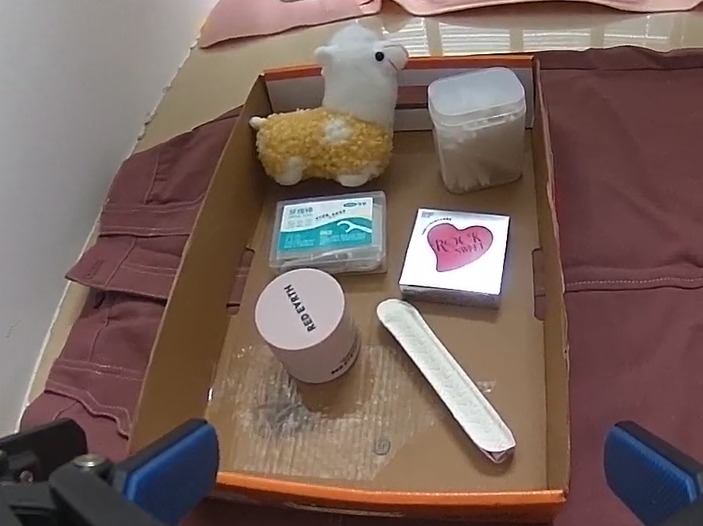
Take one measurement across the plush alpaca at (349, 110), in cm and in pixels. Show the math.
True size ≈ 13.6 cm
Endpoints: (279, 183), (406, 51)
Apparent size = √((406 − 279)² + (183 − 51)²) = 183 px
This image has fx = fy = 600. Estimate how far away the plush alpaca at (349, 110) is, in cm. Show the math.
Depth = focal length × true size / apparent size = 600 × 13.6 / 183 = 44.6 cm
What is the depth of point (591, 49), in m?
0.51
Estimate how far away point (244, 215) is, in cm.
43.2
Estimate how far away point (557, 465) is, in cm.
28.7
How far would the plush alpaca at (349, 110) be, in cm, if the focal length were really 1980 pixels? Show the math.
Depth = focal length × true size / apparent size = 1980 × 13.6 / 183 = 147.1 cm
